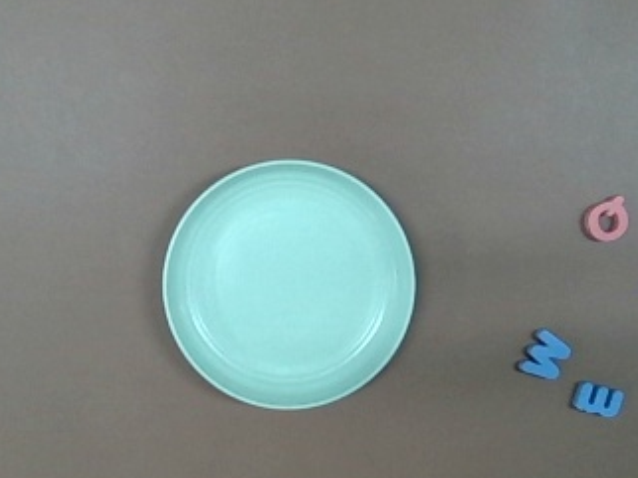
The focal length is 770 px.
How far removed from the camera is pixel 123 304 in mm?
621

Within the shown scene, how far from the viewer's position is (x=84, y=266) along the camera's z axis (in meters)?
0.61

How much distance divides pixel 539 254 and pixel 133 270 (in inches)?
13.16

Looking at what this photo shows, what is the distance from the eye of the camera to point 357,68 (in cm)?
62.1

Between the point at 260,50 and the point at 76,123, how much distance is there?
0.519 ft

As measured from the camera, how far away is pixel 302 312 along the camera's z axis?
62.7cm

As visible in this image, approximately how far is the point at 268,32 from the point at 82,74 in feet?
0.50

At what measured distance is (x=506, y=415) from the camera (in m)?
0.66

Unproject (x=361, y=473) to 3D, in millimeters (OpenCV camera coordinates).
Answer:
(35, 199, 652)

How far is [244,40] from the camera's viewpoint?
0.61 metres

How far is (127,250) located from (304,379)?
179mm

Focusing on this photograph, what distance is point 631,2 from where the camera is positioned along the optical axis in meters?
0.64

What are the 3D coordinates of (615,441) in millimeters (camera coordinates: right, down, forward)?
(251, 173, 671)

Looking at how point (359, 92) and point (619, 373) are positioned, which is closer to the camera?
point (359, 92)

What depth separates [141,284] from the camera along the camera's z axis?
2.035 feet

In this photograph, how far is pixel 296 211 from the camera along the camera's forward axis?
619 millimetres

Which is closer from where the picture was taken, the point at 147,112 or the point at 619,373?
the point at 147,112

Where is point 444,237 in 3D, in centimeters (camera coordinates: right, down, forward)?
(10.2, -0.1, 64.0)

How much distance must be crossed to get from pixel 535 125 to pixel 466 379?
216 mm

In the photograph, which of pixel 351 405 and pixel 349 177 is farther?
pixel 351 405

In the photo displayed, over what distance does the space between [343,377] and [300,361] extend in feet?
0.12
